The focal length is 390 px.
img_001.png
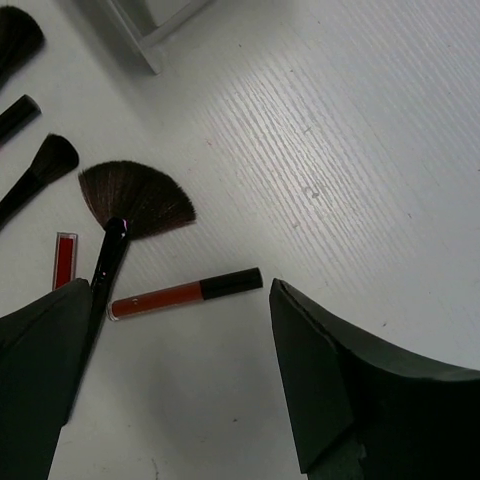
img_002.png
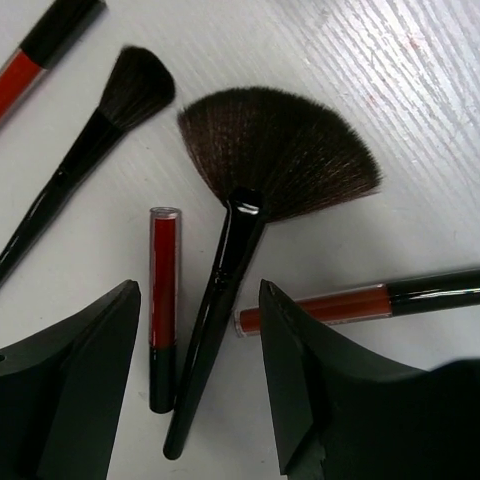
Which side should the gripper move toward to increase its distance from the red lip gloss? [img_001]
Right.
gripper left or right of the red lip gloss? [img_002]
Right.
